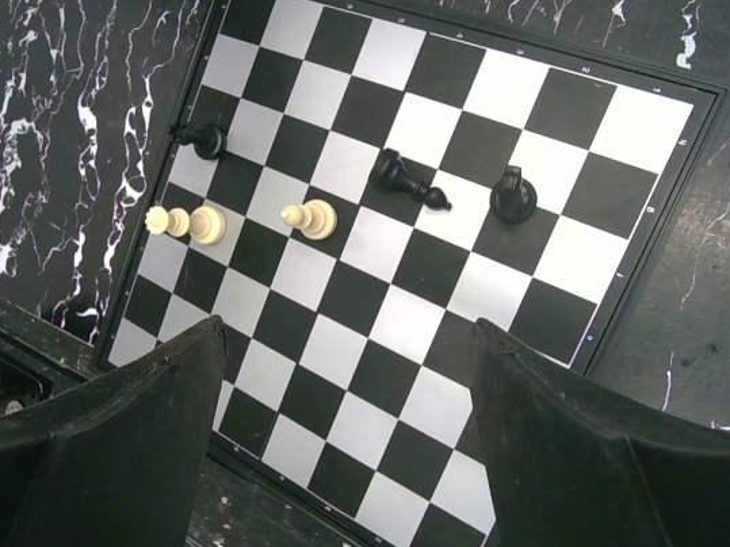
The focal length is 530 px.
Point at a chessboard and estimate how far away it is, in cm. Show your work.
Location: (346, 400)
Opposite edges: (321, 510), (475, 22)
Apparent span = sqrt((475 - 321)^2 + (510 - 22)^2) = 512 px
Actual span ≈ 30.5 cm
Distance from the camera = focal length * actual span / apparent span = 530 * 30.5 / 512 = 31.6 cm
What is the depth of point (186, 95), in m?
0.369
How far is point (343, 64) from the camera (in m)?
0.325
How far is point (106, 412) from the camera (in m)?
0.082
